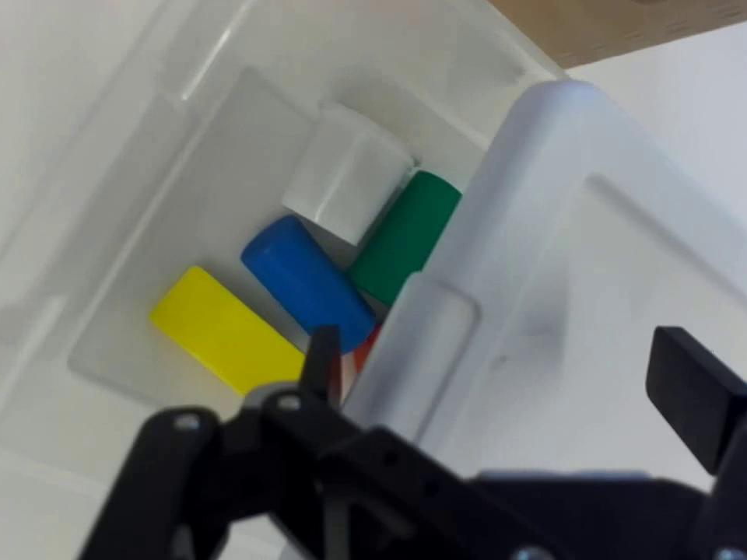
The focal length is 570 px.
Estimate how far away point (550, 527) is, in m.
0.09
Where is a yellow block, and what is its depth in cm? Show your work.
Position in the image: (200, 313)
Endpoints: (206, 367), (252, 311)
Size in the image = sqrt((252 - 206)**2 + (367 - 311)**2) = 72 px
Real size ~ 3.0 cm
Distance from the camera = focal length * real size / size in the image = 570 * 3.0 / 72 = 23.8 cm
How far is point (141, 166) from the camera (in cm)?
23.3
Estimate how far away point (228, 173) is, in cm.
24.6
